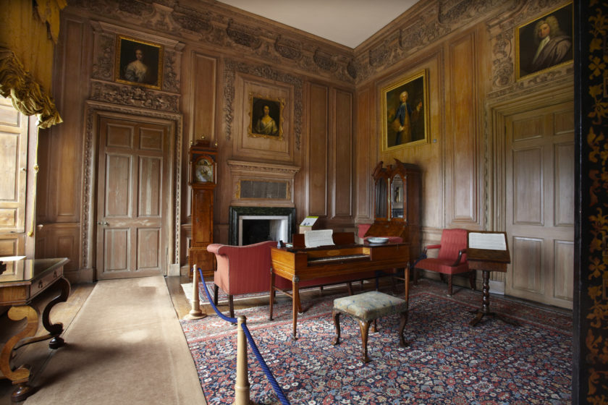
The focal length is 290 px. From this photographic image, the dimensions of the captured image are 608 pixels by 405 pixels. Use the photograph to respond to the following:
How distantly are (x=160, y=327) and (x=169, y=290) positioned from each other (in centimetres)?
171

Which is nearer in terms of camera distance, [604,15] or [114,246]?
[604,15]

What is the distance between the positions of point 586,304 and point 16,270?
384 cm

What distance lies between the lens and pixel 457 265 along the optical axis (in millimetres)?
4754

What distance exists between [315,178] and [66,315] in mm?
5709

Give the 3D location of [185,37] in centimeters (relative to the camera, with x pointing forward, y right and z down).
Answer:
(636, -259, -361)

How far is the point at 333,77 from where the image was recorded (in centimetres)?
812

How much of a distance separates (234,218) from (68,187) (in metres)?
3.11

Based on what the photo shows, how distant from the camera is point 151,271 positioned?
5.97 meters

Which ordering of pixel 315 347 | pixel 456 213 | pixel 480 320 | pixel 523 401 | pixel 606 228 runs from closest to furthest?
pixel 606 228 < pixel 523 401 < pixel 315 347 < pixel 480 320 < pixel 456 213

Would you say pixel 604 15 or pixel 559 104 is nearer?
pixel 604 15

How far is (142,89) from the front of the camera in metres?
5.96

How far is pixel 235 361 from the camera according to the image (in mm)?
2561

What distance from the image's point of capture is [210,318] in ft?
11.9

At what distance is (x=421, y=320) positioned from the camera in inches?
142

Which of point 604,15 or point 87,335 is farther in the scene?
point 87,335

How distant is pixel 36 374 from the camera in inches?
92.8

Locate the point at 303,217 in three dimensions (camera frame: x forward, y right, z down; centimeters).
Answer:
(761, -1, 39)

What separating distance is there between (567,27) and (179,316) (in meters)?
6.76

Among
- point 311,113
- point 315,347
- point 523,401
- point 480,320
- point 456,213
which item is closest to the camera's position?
point 523,401

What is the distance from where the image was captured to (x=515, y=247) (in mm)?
4855

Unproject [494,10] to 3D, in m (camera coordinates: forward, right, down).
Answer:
(5.07, 3.33, -3.36)

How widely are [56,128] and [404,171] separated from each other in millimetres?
6643
